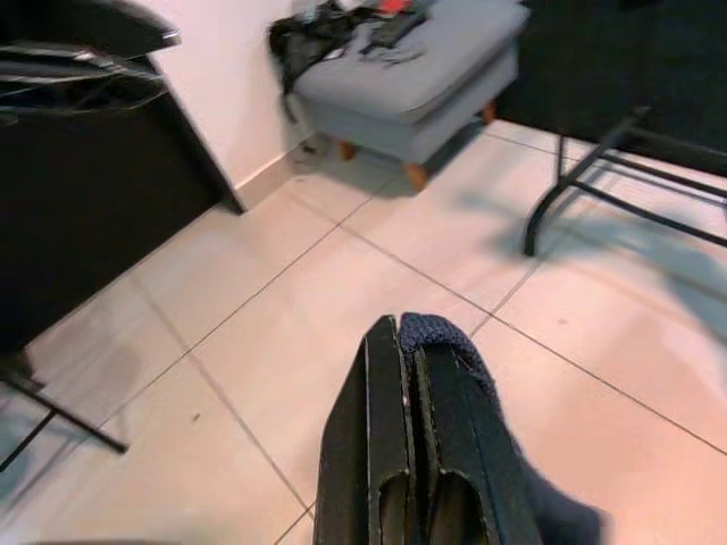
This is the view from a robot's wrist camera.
Depth-wise, the spot at (701, 346) exceeds the spot at (345, 468) by 77.4 centimeters.
The distance between the lens and the spot at (696, 462) is 74.8 centimeters.
The depth offset of the spot at (526, 341) relative to the spot at (359, 438) is 86.5 centimeters.
In the comparison between the spot at (425, 525) and the spot at (628, 382), the closer to the camera is the spot at (425, 525).
